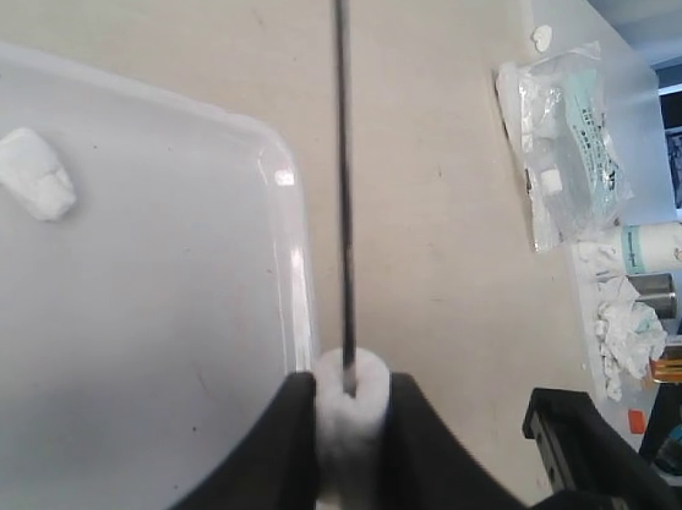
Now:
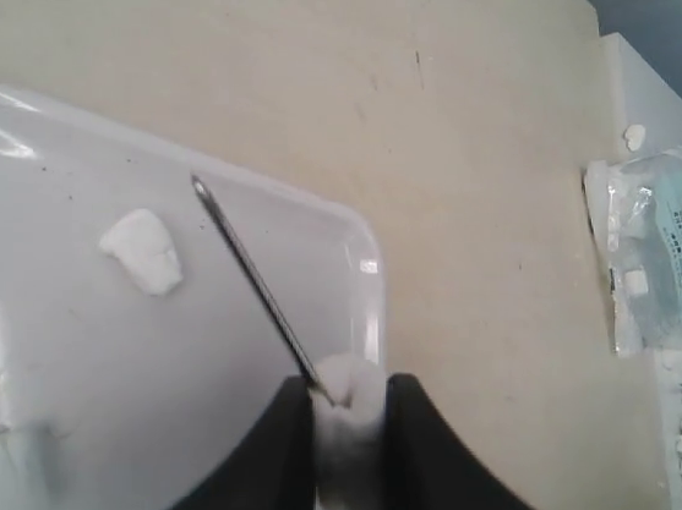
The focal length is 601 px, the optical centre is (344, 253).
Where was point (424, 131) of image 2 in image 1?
[329, 37]
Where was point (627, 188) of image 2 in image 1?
[537, 89]
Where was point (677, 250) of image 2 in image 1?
[587, 146]
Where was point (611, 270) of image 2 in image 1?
[526, 171]
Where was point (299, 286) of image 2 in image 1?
[211, 204]
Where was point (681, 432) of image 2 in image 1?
[599, 317]
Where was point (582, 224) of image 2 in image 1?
[496, 128]
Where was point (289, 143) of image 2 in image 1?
[182, 52]
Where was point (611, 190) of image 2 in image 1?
[522, 91]
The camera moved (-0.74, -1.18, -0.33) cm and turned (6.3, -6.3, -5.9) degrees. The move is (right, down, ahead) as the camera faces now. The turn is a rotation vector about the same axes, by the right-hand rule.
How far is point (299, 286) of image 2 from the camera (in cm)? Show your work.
Match in image 1: (211, 204)
Lens distortion: small
With the camera's turn undone = (211, 204) rotated by (-6.3, 6.3, 5.9) degrees = (281, 261)
Parallax in y = 261 - 286 = -25 px
Pixels from centre = 261 - 253 = 8 px
Depth = (focal length × move down - pixels from centre × move ahead) / parallax = (601 × (-1.18) - 8 × (-0.33)) / (-25) = (-709.18 - (-2.64)) / (-25) = -706.54 / (-25) = 28.3 cm
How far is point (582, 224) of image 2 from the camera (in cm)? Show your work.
Match in image 1: (496, 128)
Lens distortion: small
With the camera's turn undone = (496, 128) rotated by (-6.3, 6.3, 5.9) degrees = (575, 212)
Parallax in y = 212 - 224 = -12 px
Pixels from centre = 212 - 253 = -41 px
Depth = (focal length × move down - pixels from centre × move ahead) / parallax = (601 × (-1.18) - (-41) × (-0.33)) / (-12) = (-709.18 - 13.53) / (-12) = -722.71 / (-12) = 60.2 cm
